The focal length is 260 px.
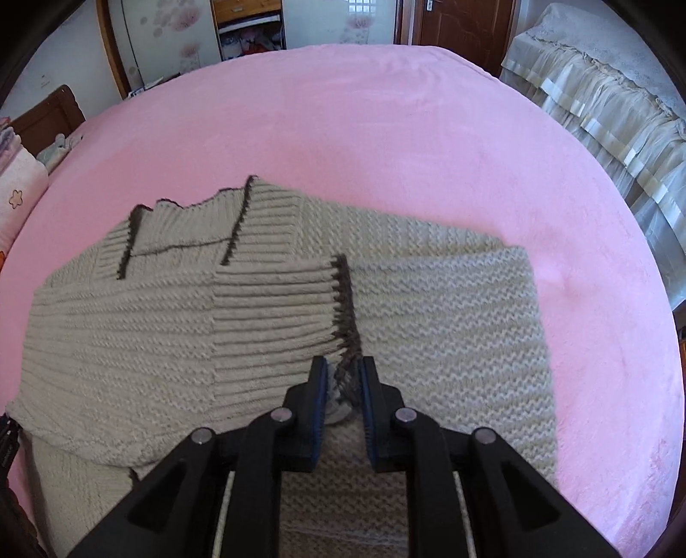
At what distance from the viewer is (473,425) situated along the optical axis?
4.11 inches

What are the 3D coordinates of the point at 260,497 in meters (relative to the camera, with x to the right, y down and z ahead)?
(-0.019, 0.047, 0.046)

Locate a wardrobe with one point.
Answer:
[248,25]

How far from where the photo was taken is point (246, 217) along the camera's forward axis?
174 mm

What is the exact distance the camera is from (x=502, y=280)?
0.137 meters

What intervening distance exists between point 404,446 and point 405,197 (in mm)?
181

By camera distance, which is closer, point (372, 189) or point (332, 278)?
point (332, 278)

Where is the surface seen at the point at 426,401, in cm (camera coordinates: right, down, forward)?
(3.7, 4.7, 10.7)

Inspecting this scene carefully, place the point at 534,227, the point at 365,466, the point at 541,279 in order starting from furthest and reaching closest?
the point at 534,227 → the point at 541,279 → the point at 365,466

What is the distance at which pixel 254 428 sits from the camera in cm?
7.0

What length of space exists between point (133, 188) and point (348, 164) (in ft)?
0.908

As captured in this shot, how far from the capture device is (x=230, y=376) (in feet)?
0.421

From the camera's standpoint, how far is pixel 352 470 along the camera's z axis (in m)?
0.104

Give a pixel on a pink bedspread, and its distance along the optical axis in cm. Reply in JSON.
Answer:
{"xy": [386, 128], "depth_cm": 25.5}

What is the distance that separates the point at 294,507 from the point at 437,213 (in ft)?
0.696

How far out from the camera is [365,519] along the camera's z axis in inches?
3.57

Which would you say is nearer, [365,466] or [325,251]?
[365,466]

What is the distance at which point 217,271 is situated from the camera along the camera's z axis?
0.155m

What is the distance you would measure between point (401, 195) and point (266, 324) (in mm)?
144
